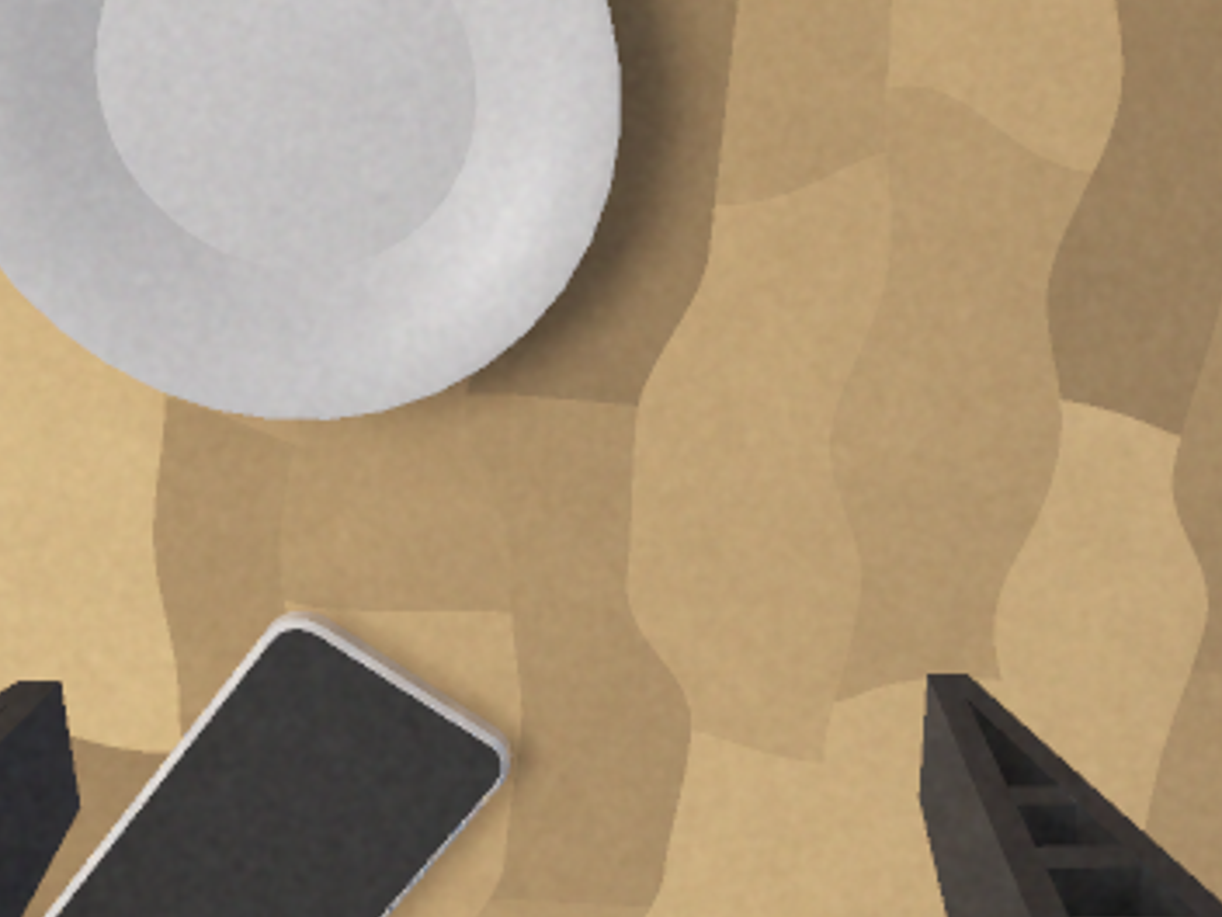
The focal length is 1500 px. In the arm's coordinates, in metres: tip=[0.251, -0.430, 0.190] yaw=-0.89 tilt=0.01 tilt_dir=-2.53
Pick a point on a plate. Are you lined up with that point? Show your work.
Plate: pixel (269, 64)
Spot straight below the gripper: (609, 178)
Gap right in the image ≈ -0.079 m
Gap up in the image ≈ 0.023 m
Image right, in the arm's axes = (cos(yaw), sin(yaw)) = (cos(-0.89), sin(-0.89)) = (0.629, -0.777)
Image up, in the arm's axes = (-sin(yaw), cos(yaw)) = (0.777, 0.629)
Move = gap right × image right + gap up × image up = -0.079 × (0.629, -0.777) + 0.023 × (0.777, 0.629) = (-0.032, 0.076) m
Target = tip + move = (0.251, -0.430) + (-0.032, 0.076) = (0.219, -0.354) m
Length of the move = √((-0.032)² + 0.076²) = 0.082 m
Lined up (within 0.02 m)? 0.082 ≥ 0.02, so no
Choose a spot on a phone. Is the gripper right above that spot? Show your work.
Phone: pixel (255, 863)
Spot straight below the gripper: (609, 178)
Gap right in the image ≈ -0.101 m
Gap up in the image ≈ -0.193 m
Image right, in the arm's axes = (cos(yaw), sin(yaw)) = (cos(-0.89), sin(-0.89)) = (0.629, -0.777)
Image up, in the arm's axes = (-sin(yaw), cos(yaw)) = (0.777, 0.629)
Move = gap right × image right + gap up × image up = -0.101 × (0.629, -0.777) + (-0.193) × (0.777, 0.629) = (-0.213, -0.043) m
Target = tip + move = (0.251, -0.430) + (-0.213, -0.043) = (0.038, -0.473) m
Length of the move = √((-0.213)² + (-0.043)²) = 0.217 m
Lined up (within 0.02 m)? 0.217 ≥ 0.02, so no
